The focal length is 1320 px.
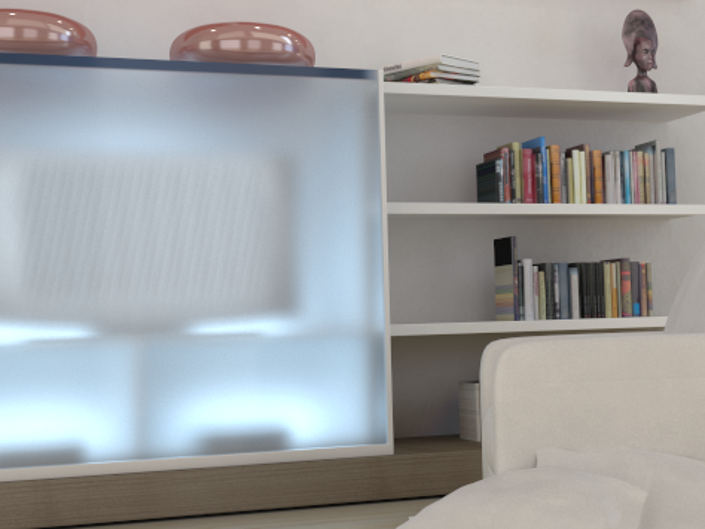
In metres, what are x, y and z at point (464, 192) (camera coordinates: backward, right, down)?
(-5.60, 0.48, -0.31)

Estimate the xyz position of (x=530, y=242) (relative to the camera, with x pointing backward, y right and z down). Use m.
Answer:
(-5.68, 0.77, -0.09)

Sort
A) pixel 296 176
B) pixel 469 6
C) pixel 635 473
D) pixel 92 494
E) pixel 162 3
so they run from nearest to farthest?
pixel 635 473 → pixel 92 494 → pixel 296 176 → pixel 162 3 → pixel 469 6

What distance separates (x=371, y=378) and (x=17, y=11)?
5.73 feet

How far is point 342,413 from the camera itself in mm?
4693

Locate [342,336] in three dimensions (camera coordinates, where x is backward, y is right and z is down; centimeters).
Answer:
(-471, -3, 26)

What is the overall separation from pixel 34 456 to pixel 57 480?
0.11 metres

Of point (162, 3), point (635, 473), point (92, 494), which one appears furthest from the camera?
point (162, 3)

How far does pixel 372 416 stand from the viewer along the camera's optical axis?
4.73m

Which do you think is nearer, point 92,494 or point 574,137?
point 92,494

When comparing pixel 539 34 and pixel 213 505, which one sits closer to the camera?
pixel 213 505

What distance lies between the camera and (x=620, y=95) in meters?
5.34

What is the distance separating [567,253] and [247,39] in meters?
1.81

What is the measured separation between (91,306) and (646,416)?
1.98m

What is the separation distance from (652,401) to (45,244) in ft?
6.96

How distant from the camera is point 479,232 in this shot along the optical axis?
5617 mm

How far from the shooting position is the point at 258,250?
4.64m

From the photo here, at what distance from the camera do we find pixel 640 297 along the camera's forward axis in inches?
212

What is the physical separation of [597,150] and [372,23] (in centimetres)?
108

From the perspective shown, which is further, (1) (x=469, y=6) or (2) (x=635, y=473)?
(1) (x=469, y=6)

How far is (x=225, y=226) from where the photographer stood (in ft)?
15.1

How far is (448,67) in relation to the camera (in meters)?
5.19

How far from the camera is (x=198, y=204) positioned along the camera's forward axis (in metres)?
4.59
